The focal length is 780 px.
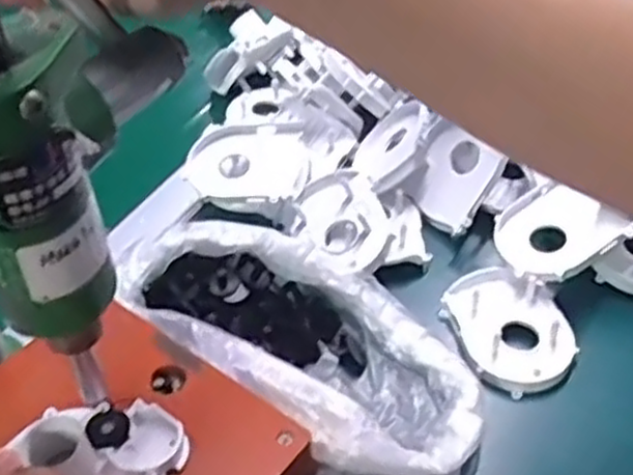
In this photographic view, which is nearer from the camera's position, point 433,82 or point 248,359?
point 433,82

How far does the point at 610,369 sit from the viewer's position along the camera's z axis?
1.714ft

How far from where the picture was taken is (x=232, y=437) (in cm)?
35.9

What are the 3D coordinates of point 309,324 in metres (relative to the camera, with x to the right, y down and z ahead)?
(-0.005, 0.054, 0.489)

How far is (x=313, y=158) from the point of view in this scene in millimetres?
598

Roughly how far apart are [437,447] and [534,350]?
10.1 centimetres

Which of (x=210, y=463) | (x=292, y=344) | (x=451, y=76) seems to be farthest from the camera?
(x=292, y=344)

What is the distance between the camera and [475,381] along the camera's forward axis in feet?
1.458

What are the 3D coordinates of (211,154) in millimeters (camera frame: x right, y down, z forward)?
(-75, -60, 559)

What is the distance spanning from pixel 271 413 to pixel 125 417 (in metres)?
0.068

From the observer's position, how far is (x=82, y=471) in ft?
1.086

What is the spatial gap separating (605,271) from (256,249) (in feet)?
0.733

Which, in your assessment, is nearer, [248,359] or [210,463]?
[210,463]

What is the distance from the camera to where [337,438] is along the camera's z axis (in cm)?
38.0

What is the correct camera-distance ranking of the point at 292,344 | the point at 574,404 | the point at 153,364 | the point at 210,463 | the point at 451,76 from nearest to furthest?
the point at 451,76, the point at 210,463, the point at 153,364, the point at 292,344, the point at 574,404

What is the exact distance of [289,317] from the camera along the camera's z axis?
490mm

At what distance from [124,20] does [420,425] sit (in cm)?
26.7

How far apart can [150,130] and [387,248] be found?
284 mm

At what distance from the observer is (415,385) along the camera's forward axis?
455 mm

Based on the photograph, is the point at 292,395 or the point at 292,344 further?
the point at 292,344

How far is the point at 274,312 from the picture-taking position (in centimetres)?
48.9

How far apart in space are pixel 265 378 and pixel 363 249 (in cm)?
13.3

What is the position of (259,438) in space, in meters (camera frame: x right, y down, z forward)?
(-0.026, 0.092, 0.359)
